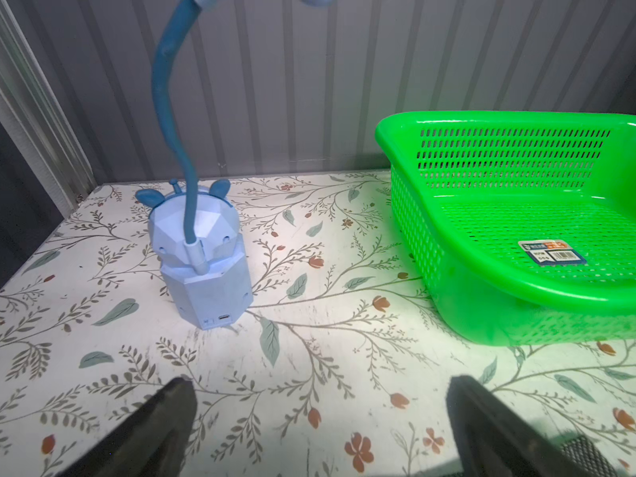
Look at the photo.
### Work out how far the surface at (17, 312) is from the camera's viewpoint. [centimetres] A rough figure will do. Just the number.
22

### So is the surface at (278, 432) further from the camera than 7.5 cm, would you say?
Yes

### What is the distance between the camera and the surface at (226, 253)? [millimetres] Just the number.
186

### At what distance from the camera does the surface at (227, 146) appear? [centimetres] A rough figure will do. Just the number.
41

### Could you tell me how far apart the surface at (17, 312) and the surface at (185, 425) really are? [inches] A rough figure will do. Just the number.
9

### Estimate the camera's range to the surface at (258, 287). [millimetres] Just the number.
245

